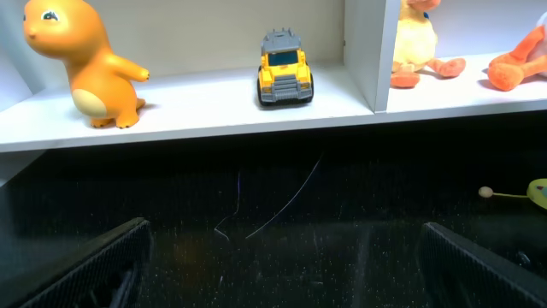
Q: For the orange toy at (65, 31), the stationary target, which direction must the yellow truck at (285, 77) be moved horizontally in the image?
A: left
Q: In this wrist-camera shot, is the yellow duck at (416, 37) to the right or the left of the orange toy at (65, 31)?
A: right
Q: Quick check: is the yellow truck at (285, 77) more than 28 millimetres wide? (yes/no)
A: yes
